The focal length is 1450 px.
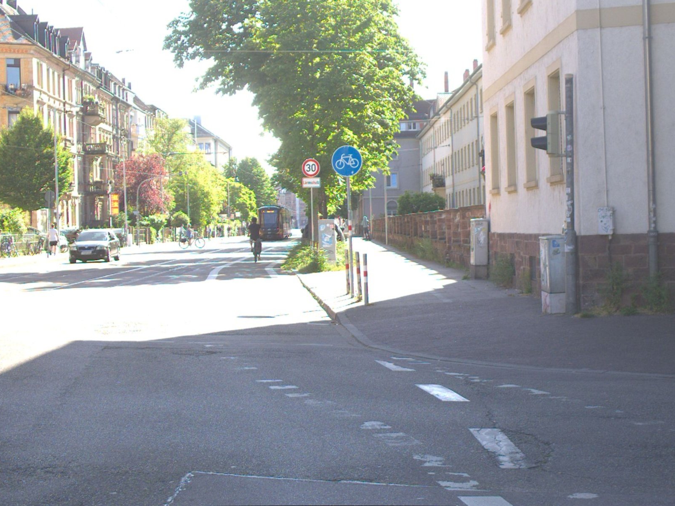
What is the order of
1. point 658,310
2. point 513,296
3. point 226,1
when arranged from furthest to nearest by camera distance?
point 226,1, point 513,296, point 658,310

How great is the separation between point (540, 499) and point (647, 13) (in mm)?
12287

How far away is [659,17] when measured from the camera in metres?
19.1

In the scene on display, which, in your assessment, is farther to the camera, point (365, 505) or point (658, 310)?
point (658, 310)

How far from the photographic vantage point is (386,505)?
7.95 meters

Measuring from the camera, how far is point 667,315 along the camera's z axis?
62.8ft

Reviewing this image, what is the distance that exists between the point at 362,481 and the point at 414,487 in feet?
1.24

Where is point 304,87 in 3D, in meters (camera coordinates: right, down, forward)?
(-1.10, -5.54, 48.45)

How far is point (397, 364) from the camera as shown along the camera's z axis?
16256 mm

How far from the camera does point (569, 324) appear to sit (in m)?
19.2

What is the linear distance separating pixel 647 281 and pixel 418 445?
1031cm

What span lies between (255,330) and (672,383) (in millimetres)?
8395

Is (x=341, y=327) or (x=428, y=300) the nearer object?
(x=341, y=327)

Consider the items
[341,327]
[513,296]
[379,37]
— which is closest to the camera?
[341,327]

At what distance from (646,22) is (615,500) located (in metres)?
12.3

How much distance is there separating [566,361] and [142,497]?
8824 mm

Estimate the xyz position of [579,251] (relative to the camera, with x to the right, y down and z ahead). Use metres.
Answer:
(3.31, -0.02, 19.84)

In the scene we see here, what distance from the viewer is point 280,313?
2571 centimetres

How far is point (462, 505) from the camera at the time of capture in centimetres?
805

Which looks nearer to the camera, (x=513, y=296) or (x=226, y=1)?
(x=513, y=296)

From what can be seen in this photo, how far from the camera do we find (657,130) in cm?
1935

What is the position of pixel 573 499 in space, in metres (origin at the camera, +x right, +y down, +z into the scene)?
(1.34, 1.40, 8.27)

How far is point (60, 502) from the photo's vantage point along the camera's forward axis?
800 cm
